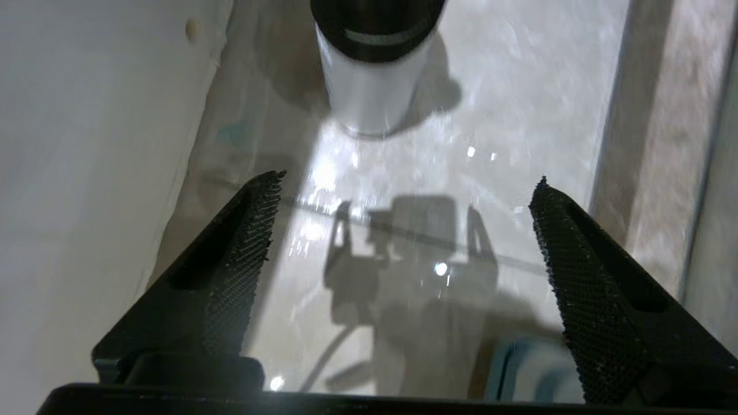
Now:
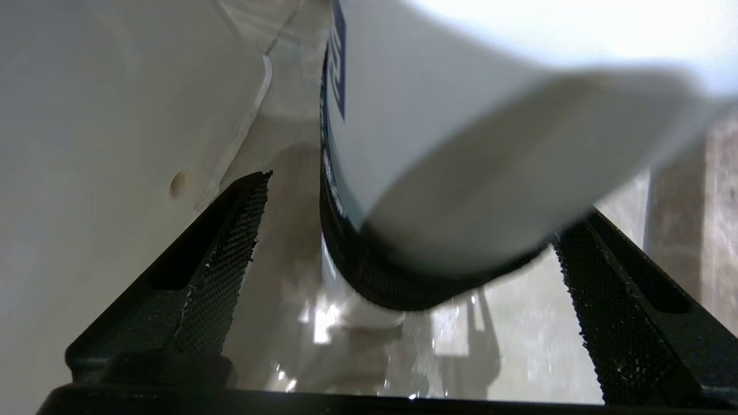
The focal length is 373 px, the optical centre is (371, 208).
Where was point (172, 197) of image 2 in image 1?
[189, 42]
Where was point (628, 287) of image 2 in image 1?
on the gripper
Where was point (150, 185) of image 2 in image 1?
[165, 33]
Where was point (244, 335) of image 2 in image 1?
[274, 158]
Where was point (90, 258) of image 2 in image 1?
[137, 98]
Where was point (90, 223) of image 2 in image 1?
[129, 66]
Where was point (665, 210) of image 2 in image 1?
out of view
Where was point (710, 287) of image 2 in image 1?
[672, 61]
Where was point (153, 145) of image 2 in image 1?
out of view
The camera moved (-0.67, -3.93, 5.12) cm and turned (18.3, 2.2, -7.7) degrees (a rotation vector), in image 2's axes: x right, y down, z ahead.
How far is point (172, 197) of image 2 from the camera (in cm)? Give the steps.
Same point in image 1: (189, 42)
Lens distortion: small
With the camera's turn undone = (189, 42) rotated by (-18.3, -2.2, 7.7) degrees = (203, 147)
Disparity in y = 147 - 197 = -50 px
Pixels from centre = 147 - 208 = -61 px
Depth = (focal length · move down - pixels from centre · move ahead) / disparity = (373 · (-3.93) - (-61) · 5.12) / (-50) = (-1465.89 - (-312.32)) / (-50) = -1153.57 / (-50) = 23.1 cm
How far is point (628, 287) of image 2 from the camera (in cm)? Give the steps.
Same point in image 1: it moves with the camera, so can't triangulate
Depth ≈ 7.9 cm
